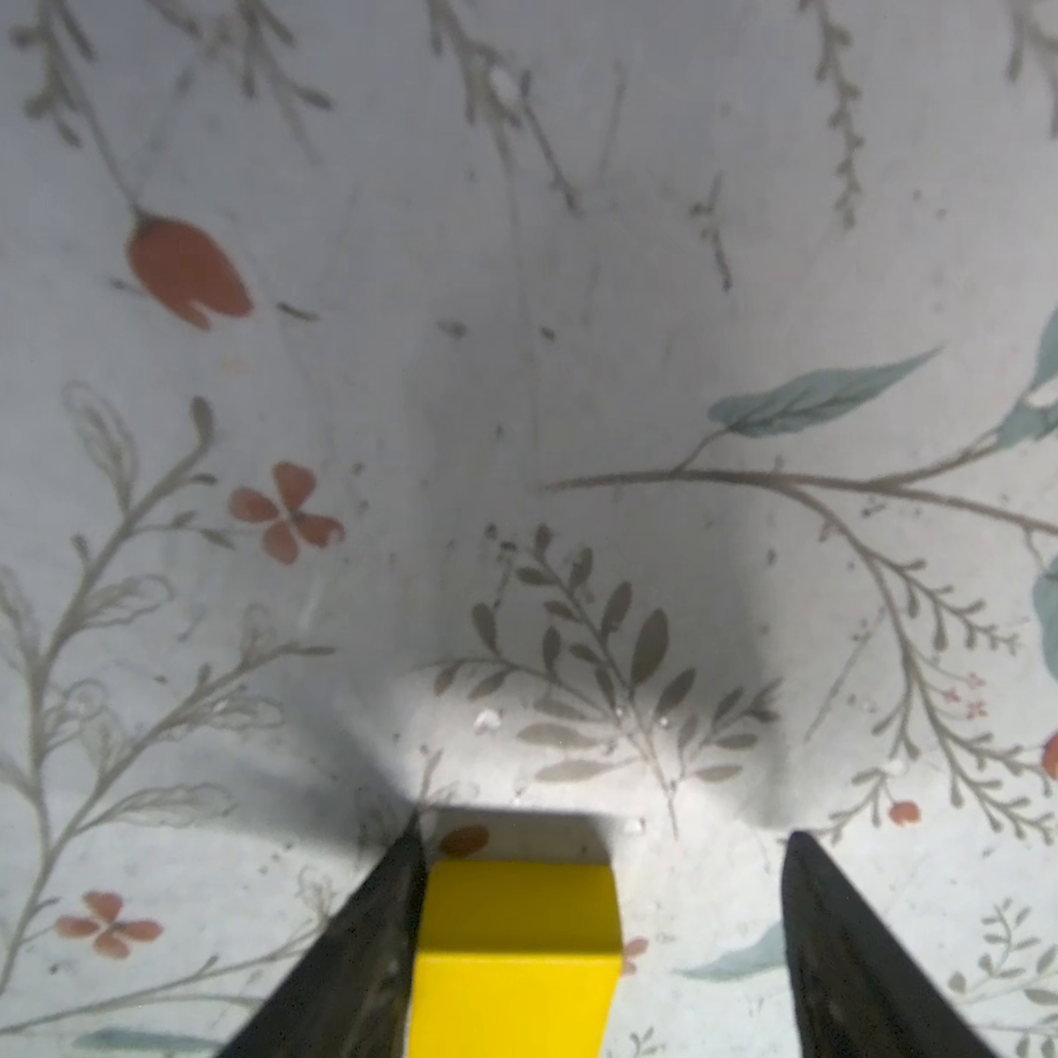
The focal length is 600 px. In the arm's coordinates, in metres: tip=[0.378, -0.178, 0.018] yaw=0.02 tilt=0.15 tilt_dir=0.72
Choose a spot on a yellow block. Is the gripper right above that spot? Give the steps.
Yellow block: at (517, 964)
Going straight down, the gripper lands at: (598, 874)
Error right in the image ≈ -0.013 m
Error up in the image ≈ -0.004 m
Image right, in the arm's axes = (cos(yaw), sin(yaw)) = (cos(0.02), sin(0.02)) = (1.000, 0.020)
Image up, in the arm's axes = (-sin(yaw), cos(yaw)) = (-0.020, 1.000)
Move = error right × image right + error up × image up = -0.013 × (1.000, 0.020) + (-0.004) × (-0.020, 1.000) = (-0.013, -0.004) m
Target = tip + move = (0.378, -0.178) + (-0.013, -0.004) = (0.365, -0.182) m
Distance to move = √((-0.013)² + (-0.004)²) = 0.014 m
Lined up (within 0.02 m)? 0.014 < 0.02, so yes
